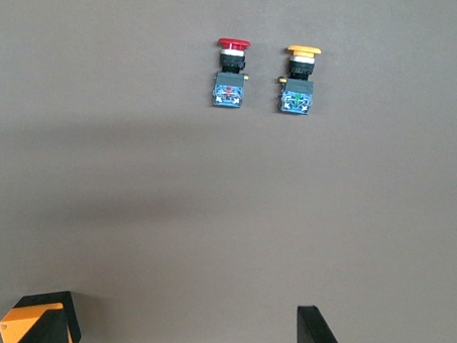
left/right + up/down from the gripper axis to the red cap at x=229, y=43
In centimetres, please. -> right by 3.8 centimetres, up by 17.2 centimetres
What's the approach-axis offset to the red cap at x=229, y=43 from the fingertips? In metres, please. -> 0.302 metres
